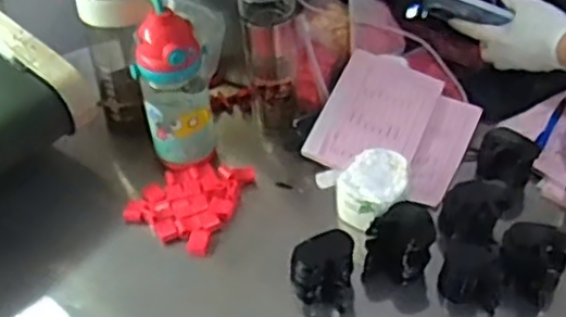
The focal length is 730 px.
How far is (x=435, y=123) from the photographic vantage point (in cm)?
91.3

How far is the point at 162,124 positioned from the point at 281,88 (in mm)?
154

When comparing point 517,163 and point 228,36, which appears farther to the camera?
point 228,36

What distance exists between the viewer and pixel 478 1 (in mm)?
917

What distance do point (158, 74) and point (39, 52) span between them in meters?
0.157

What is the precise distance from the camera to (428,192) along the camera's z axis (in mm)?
851

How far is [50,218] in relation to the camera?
97.6 centimetres

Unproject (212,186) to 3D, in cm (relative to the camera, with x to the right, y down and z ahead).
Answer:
(-8.2, 3.2, 85.2)

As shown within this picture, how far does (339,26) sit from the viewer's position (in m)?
0.965

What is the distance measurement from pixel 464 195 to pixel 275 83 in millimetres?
267

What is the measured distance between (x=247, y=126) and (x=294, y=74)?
10.7 centimetres

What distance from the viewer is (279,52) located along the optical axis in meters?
0.878

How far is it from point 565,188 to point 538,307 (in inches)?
6.40

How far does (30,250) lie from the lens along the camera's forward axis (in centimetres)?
98.5

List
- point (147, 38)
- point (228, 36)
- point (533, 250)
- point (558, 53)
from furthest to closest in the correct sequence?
point (228, 36)
point (558, 53)
point (147, 38)
point (533, 250)

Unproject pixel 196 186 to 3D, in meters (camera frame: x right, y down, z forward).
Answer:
(-0.103, 0.033, 0.872)

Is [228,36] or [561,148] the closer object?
[561,148]

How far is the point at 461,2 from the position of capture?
92.9 centimetres

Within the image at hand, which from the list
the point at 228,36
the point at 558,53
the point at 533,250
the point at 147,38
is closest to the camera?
the point at 533,250

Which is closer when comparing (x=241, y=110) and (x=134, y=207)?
(x=134, y=207)

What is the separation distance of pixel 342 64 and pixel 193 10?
0.207 m

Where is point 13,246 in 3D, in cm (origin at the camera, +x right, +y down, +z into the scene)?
(-35.4, 11.6, 97.0)

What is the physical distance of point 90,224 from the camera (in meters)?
1.013
